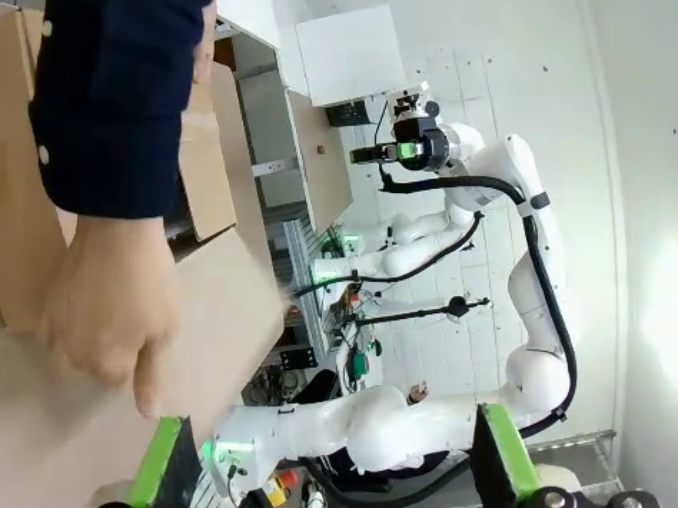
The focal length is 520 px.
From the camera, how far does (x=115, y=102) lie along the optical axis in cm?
26.1

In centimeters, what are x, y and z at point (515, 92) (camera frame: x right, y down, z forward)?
(112.3, -102.6, 305.0)

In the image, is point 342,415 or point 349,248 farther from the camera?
point 349,248

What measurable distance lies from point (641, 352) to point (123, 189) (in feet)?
11.041

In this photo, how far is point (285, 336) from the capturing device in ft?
7.384

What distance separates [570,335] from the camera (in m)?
0.854

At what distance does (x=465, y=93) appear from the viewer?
311.6 centimetres

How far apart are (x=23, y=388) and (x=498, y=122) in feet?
10.385

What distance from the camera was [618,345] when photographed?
10.552 feet

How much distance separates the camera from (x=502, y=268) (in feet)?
10.758

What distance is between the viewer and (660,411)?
8.520 feet

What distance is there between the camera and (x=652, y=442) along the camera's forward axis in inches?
105.73

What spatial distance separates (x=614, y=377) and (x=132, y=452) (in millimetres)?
3574

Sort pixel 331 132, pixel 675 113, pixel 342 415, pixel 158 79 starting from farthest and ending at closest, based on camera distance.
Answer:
1. pixel 331 132
2. pixel 675 113
3. pixel 342 415
4. pixel 158 79

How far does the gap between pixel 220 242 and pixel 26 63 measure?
23.09 inches

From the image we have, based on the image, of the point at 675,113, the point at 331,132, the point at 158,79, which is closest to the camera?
the point at 158,79

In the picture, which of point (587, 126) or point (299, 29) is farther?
point (587, 126)

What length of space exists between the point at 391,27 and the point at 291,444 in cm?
195.8

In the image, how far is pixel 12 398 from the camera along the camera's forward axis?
370 mm

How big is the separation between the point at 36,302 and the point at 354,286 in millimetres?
2269

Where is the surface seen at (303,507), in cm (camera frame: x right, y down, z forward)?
(-8.8, 67.8, 127.1)

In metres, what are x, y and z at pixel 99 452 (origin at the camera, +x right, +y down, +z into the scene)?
(-0.248, 0.206, 0.470)
